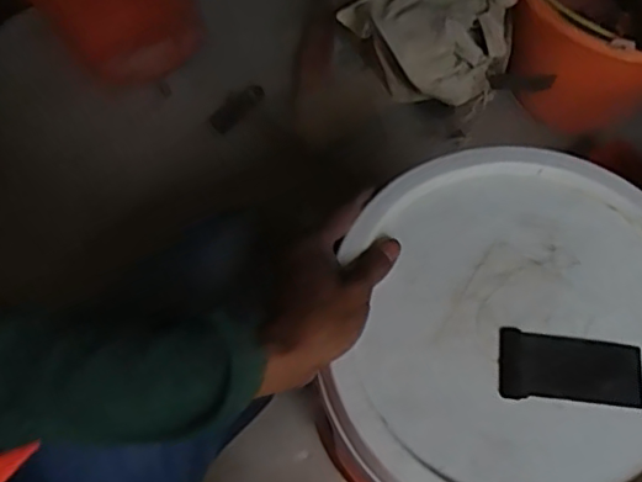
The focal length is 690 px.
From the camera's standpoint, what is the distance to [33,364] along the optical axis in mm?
397

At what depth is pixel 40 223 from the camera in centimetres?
98.3

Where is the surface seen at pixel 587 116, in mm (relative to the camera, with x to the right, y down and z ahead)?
(362, -168, 940)

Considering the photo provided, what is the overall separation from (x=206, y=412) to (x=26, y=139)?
0.71 metres

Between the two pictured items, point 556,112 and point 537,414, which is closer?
point 537,414

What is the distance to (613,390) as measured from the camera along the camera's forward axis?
49.2 centimetres

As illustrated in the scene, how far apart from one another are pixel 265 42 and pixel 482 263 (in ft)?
2.26

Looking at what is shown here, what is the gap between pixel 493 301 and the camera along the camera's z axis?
527 mm

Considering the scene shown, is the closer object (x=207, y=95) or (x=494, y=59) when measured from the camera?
(x=494, y=59)

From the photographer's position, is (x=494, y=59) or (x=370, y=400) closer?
(x=370, y=400)

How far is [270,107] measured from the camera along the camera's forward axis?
1.03 metres

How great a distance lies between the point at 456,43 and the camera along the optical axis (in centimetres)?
89.1

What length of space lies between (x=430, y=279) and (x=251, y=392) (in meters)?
0.17

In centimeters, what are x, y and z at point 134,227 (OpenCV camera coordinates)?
(-26.4, -1.8, 99.9)

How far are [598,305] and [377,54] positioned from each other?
51.8 cm

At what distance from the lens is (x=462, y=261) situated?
1.757ft

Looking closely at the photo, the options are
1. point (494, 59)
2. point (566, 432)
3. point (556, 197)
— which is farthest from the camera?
point (494, 59)

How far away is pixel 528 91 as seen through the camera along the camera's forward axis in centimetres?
89.7

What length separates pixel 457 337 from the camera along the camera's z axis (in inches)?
20.15

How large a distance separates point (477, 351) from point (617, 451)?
118 mm

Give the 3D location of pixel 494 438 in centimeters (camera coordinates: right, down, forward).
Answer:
(12.3, 13.9, 47.7)

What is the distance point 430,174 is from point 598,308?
0.17 m

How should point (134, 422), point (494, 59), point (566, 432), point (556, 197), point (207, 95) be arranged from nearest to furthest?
1. point (134, 422)
2. point (566, 432)
3. point (556, 197)
4. point (494, 59)
5. point (207, 95)
